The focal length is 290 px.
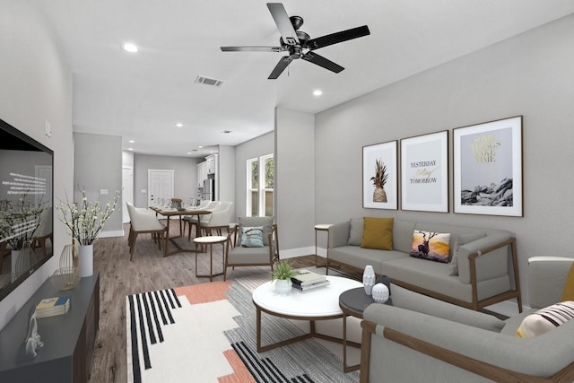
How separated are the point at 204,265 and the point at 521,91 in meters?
4.81

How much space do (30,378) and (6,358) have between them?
0.50 ft

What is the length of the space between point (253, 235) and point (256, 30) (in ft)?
8.71

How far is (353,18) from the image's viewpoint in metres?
2.64

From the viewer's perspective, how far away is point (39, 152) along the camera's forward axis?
6.59ft

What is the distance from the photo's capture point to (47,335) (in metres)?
1.46

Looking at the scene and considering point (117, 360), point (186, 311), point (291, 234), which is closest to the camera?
point (117, 360)

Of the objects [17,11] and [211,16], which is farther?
[211,16]

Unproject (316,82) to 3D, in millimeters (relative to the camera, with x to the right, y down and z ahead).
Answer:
(412, -1548, 4168)

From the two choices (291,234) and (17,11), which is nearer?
(17,11)

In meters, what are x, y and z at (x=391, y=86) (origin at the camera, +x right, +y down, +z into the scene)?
(1.50, -1.51, 4.24)

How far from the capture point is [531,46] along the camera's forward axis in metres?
2.84

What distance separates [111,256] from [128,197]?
5685 mm

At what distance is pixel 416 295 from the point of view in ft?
4.57

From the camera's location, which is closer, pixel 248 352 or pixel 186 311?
pixel 248 352

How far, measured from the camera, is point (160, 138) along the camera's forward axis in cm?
834

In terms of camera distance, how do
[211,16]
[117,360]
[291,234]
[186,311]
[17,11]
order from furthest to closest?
[291,234] → [186,311] → [211,16] → [117,360] → [17,11]

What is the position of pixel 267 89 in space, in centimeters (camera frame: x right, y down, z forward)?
(-29, -155, 445)

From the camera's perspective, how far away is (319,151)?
5609 millimetres

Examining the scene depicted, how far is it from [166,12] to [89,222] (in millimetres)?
1910

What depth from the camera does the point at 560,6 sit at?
2498mm

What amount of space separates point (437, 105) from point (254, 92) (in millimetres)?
2619

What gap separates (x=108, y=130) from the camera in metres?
7.16
